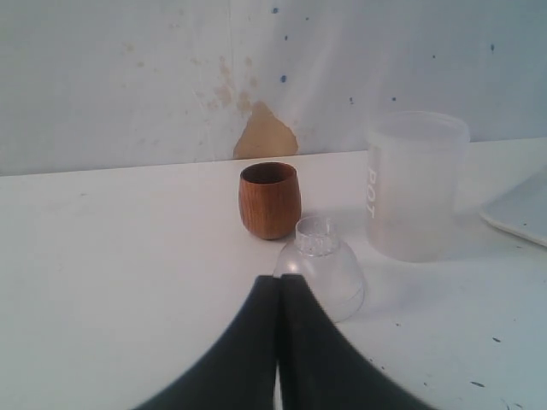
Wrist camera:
checking depth order, the spot at pixel (x=373, y=245) or the spot at pixel (x=274, y=26) nearer the camera? Answer: The spot at pixel (x=373, y=245).
Guess how far the spot at pixel (x=282, y=63) is from the lens. Answer: Roughly 695mm.
Need the closer of the spot at pixel (x=307, y=251) and the spot at pixel (x=526, y=96) to the camera. Answer: The spot at pixel (x=307, y=251).
Please compute the straight-line distance between the spot at pixel (x=526, y=96) and the spot at pixel (x=373, y=245). Answer: Roughly 486mm.
Could you work out the distance between the spot at pixel (x=274, y=26) and the spot at pixel (x=402, y=41)? Answer: Roughly 210mm.
